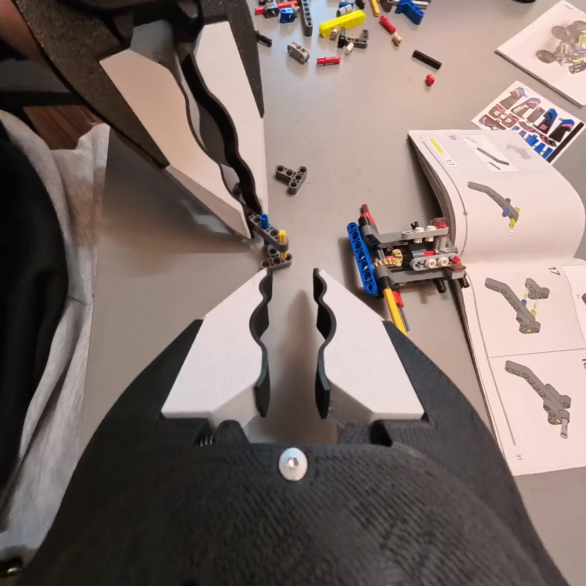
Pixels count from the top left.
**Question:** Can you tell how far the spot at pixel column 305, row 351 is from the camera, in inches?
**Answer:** approx. 6.4 inches

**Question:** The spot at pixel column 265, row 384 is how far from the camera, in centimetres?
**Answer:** approx. 7.4 centimetres

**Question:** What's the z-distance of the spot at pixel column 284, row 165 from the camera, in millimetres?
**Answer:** approx. 206 millimetres

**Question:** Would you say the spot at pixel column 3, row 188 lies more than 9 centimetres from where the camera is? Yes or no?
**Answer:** yes

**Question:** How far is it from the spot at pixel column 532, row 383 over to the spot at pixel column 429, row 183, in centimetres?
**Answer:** approx. 16.4 centimetres

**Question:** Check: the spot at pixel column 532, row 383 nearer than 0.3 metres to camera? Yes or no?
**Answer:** yes

